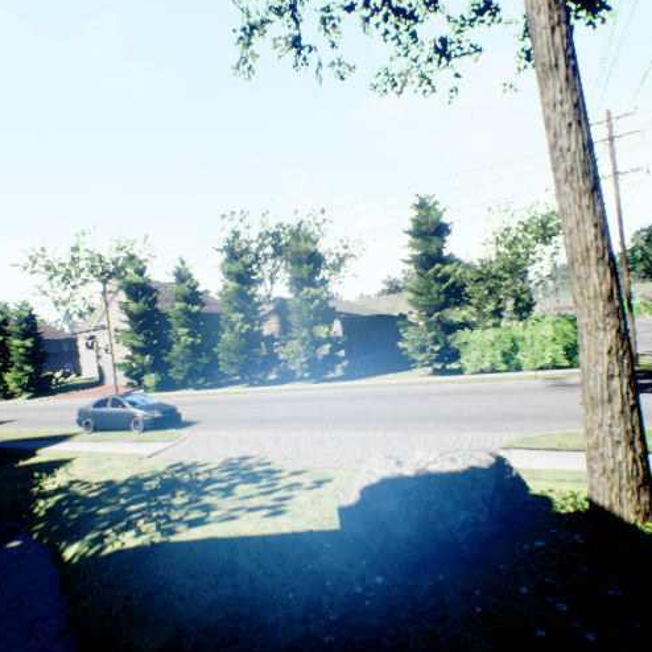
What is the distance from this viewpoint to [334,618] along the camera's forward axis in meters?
4.67

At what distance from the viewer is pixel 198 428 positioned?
1705 centimetres

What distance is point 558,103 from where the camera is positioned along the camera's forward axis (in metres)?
6.60

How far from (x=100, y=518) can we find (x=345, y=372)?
24.8 metres

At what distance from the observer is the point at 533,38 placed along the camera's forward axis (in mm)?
6763

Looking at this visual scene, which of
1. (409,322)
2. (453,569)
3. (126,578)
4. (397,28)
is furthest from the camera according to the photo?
(409,322)

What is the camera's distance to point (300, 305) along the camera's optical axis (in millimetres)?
28846

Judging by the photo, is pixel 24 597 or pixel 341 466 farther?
pixel 341 466

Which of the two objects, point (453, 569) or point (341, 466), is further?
point (341, 466)

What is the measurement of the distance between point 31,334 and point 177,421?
121 feet

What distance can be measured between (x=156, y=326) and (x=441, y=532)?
114 feet

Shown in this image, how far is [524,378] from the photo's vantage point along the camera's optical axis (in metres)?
20.6

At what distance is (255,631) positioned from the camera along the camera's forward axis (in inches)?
182

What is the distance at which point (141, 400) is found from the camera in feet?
58.9

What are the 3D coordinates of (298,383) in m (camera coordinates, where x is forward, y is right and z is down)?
(30.31, -2.03, 4.22)

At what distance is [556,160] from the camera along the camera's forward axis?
6.71m

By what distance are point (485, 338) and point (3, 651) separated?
2290 cm

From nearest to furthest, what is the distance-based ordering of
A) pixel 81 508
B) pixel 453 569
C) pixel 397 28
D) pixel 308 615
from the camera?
pixel 308 615
pixel 453 569
pixel 81 508
pixel 397 28

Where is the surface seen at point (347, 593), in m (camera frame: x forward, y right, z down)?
(5.09, 0.26, 3.30)

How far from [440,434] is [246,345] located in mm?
21219

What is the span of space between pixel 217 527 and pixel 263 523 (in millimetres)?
855

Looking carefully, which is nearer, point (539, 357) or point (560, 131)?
point (560, 131)

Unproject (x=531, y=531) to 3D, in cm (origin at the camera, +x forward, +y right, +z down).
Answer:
(633, 302, 306)
